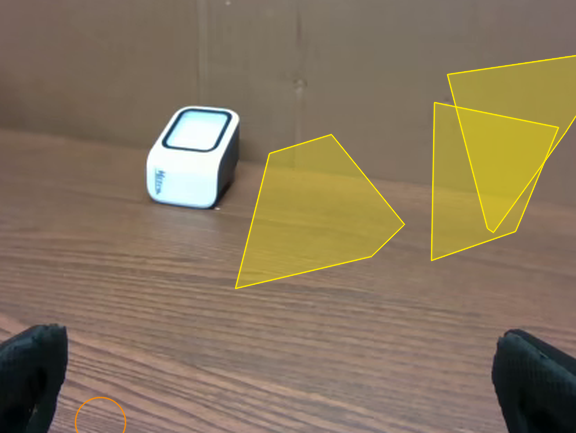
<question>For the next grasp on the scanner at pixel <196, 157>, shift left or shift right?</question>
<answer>left</answer>
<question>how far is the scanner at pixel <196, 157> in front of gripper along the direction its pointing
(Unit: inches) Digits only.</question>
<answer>16.2</answer>
